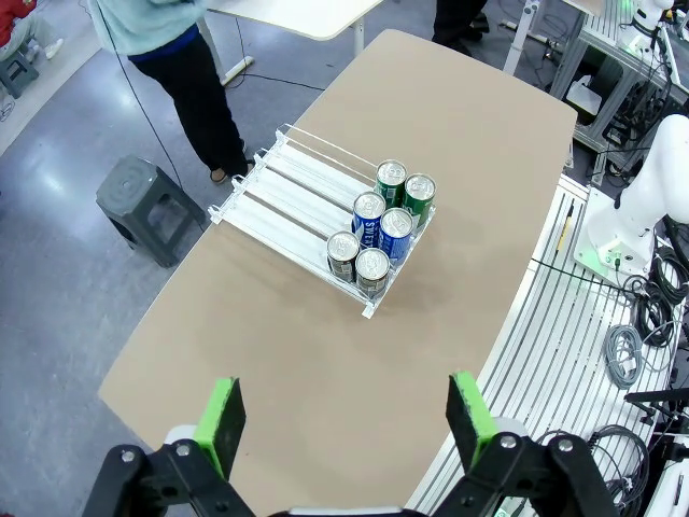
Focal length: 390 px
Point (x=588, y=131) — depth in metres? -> 1.74
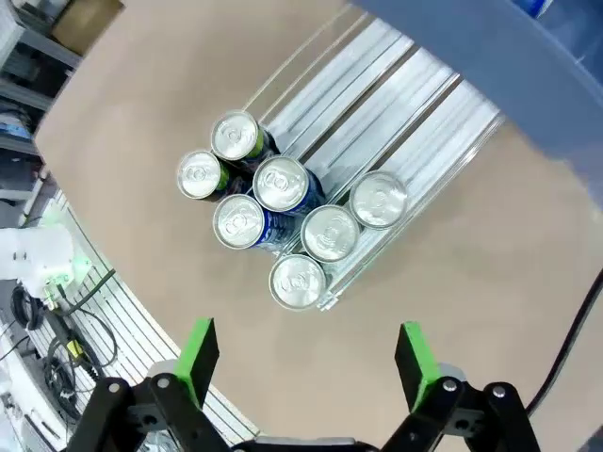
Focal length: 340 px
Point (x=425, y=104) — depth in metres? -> 0.41
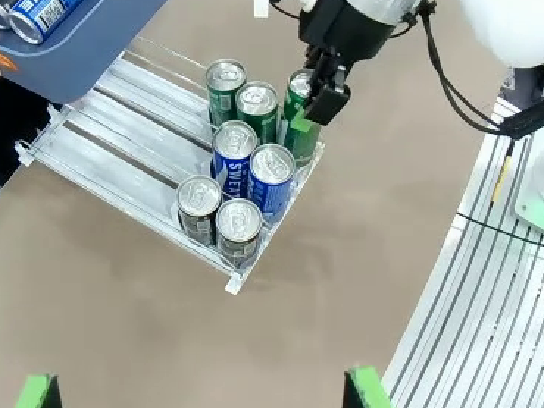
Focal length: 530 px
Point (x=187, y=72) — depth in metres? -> 0.81
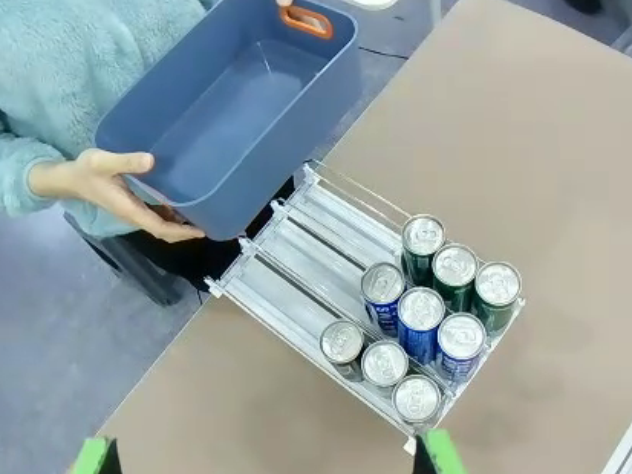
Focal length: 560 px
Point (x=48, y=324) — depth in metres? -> 1.91
